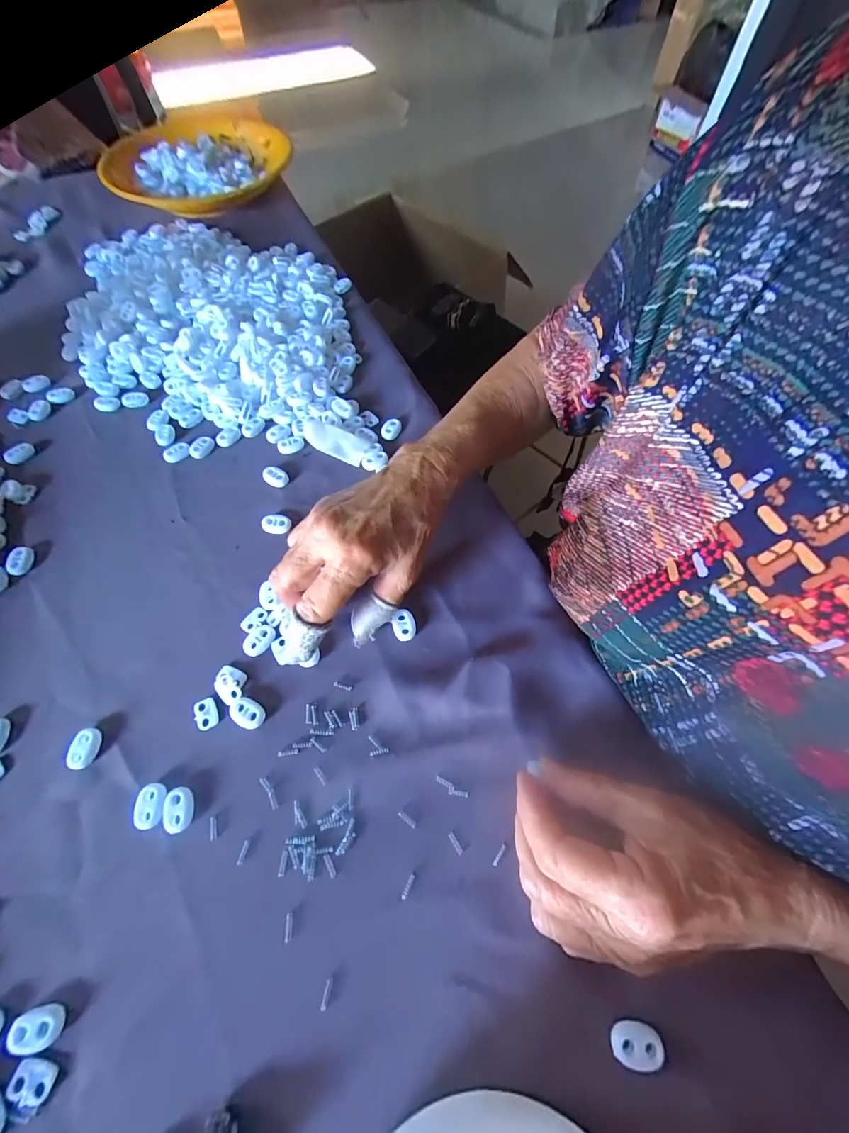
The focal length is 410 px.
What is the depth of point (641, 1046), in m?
0.186
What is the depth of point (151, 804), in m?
0.231
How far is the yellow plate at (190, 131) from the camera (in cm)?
56.2
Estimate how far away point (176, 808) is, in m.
0.231
